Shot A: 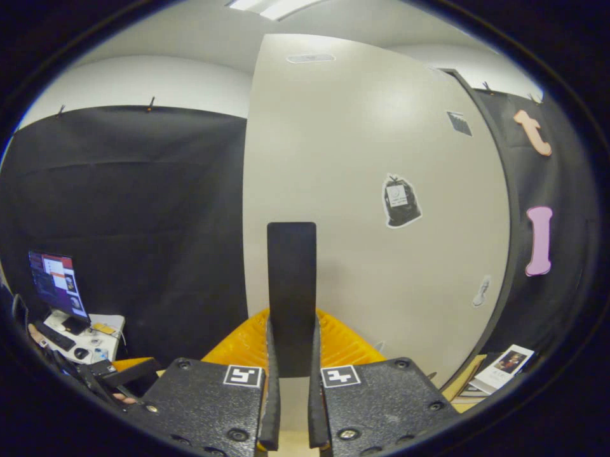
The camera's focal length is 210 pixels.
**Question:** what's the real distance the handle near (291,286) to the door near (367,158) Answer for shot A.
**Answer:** 142 mm

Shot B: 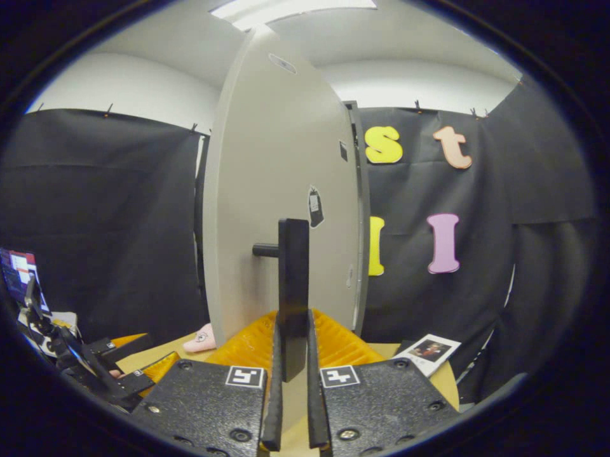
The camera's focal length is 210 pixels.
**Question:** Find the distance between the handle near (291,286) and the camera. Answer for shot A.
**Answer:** 118 mm

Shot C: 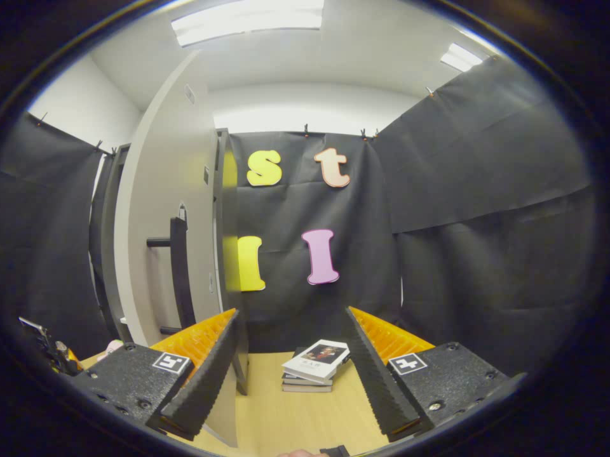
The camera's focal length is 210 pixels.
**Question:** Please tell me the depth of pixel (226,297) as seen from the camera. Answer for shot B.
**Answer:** 102 mm

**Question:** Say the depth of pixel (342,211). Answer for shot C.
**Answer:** 1014 mm

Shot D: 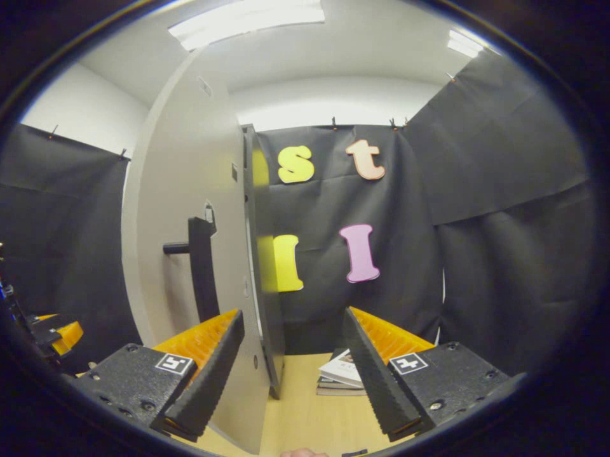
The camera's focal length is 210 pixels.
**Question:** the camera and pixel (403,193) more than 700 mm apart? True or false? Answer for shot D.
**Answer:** true

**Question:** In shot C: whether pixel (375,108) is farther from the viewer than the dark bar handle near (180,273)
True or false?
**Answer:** true

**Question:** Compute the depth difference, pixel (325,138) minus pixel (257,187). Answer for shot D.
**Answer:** 537 mm

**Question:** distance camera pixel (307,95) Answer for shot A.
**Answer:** 177 mm

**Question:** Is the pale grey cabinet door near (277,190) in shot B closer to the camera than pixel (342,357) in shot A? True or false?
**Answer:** false

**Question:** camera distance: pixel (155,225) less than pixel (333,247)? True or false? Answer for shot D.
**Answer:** true

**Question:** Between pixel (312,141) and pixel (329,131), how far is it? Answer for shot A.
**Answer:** 20 mm

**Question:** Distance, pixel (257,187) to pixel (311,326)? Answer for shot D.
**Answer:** 782 mm

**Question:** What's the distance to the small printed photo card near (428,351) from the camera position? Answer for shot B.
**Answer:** 530 mm

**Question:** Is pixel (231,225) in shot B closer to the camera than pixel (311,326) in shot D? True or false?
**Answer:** true

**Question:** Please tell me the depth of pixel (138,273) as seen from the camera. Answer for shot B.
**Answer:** 698 mm

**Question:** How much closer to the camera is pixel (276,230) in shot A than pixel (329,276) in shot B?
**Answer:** 157 mm

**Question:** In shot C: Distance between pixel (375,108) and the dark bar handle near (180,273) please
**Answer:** 1684 mm

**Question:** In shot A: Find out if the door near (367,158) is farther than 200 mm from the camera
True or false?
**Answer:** false

